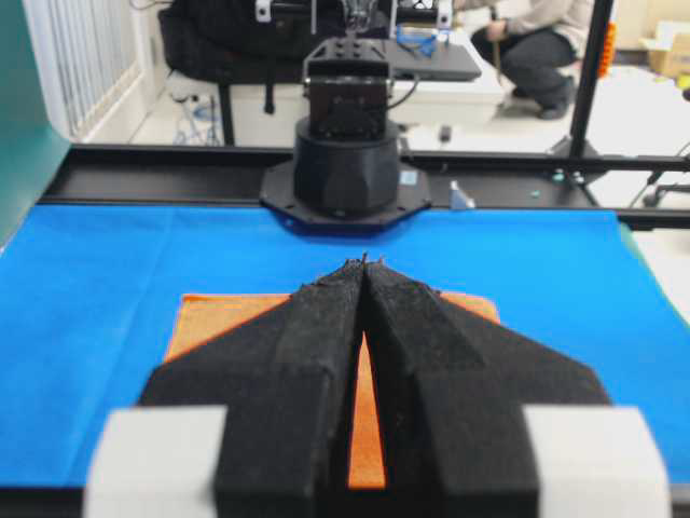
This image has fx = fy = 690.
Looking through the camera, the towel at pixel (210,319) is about 0.64 metres away.
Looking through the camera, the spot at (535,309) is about 0.67 metres away.
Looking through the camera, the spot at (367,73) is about 0.72 metres away.
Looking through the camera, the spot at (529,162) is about 0.96 metres away.
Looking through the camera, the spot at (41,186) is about 0.87 metres away.
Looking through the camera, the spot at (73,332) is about 0.62 metres away.
